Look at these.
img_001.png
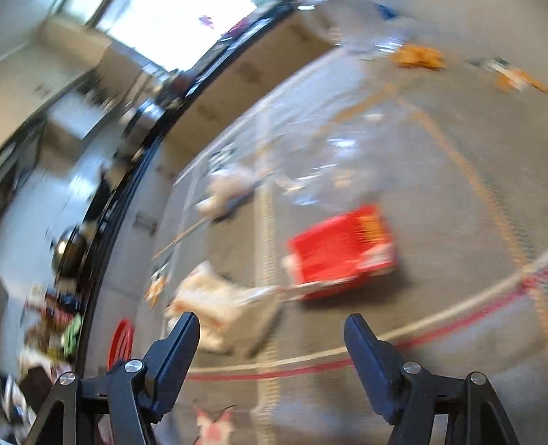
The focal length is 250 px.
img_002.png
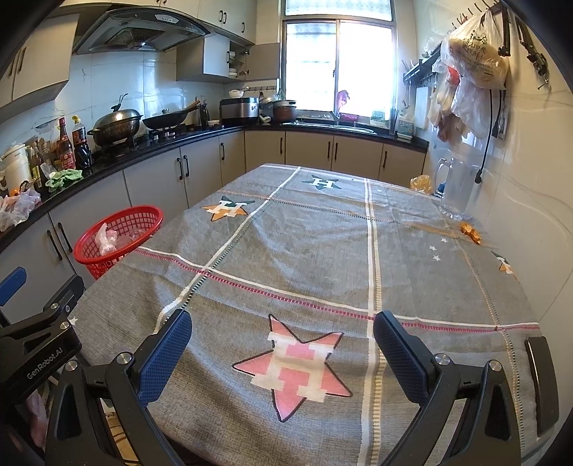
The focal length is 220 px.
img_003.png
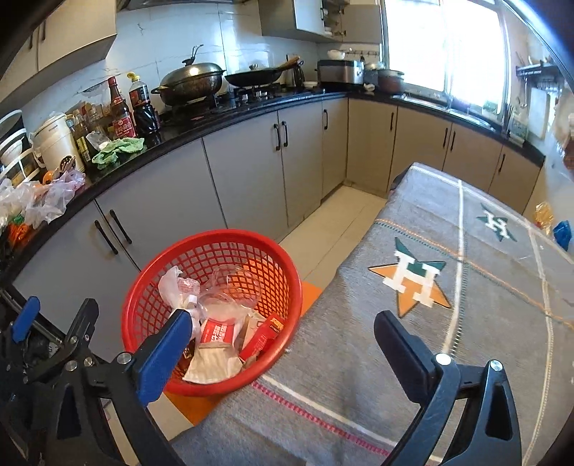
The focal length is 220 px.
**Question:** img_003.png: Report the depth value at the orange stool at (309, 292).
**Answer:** 41.4 cm.

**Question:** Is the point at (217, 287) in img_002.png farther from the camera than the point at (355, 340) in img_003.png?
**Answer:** Yes.

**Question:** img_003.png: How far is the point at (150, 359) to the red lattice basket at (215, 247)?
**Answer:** 24.7 cm.

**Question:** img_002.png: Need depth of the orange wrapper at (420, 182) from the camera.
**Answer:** 89.5 cm.

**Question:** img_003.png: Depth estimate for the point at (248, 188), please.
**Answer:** 90.9 cm.

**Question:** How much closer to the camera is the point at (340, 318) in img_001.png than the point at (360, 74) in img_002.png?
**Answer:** 135.1 cm.

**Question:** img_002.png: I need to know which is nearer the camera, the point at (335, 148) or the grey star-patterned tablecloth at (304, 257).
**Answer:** The grey star-patterned tablecloth at (304, 257).

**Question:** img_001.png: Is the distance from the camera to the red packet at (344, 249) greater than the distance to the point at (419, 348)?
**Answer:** Yes.

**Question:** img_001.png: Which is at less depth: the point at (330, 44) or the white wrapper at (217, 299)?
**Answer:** The white wrapper at (217, 299).

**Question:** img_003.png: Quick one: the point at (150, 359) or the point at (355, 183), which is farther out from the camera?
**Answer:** The point at (355, 183).

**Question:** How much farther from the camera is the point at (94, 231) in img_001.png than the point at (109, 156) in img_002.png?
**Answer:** 57.7 cm.

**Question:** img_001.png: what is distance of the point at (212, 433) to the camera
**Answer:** 17.4 cm.

